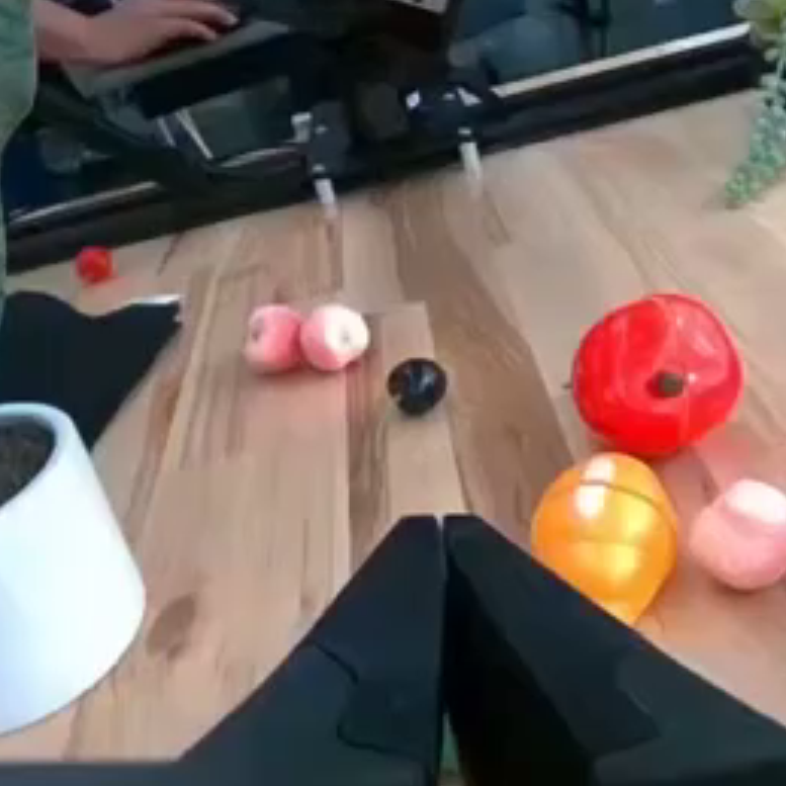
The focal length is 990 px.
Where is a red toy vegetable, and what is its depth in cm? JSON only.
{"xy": [657, 365], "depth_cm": 34.6}
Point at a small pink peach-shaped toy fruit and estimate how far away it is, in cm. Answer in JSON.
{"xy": [332, 338], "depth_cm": 47.9}
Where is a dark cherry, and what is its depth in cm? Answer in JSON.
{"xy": [414, 383], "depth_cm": 42.9}
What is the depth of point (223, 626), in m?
0.345
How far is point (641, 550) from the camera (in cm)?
29.7
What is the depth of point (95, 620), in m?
0.335
